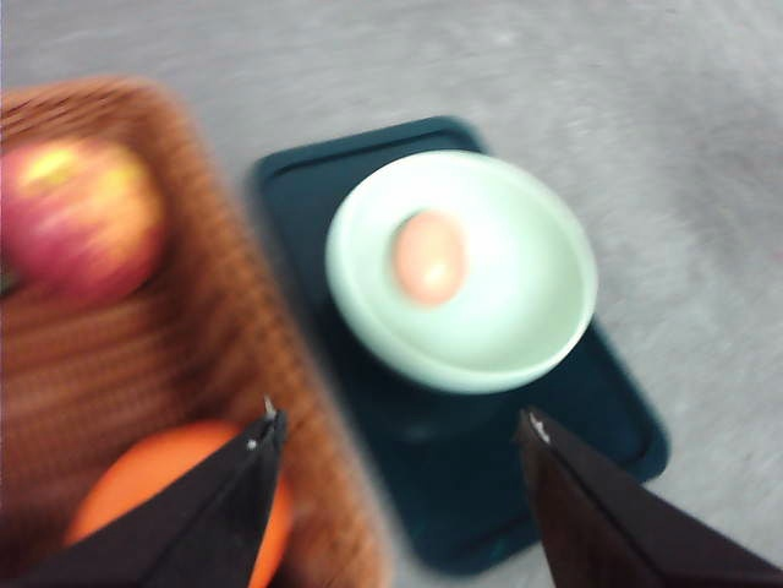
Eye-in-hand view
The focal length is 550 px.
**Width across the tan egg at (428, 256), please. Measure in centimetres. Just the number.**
4.5

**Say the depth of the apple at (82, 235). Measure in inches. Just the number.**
9.4

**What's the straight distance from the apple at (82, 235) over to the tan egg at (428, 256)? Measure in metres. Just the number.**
0.178

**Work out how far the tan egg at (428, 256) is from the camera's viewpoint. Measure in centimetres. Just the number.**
33.2

